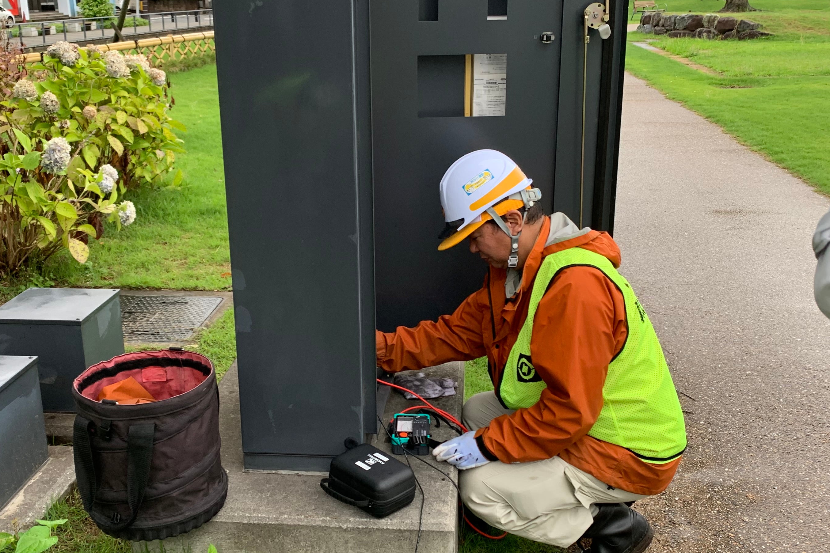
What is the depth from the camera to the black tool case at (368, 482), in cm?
285.4
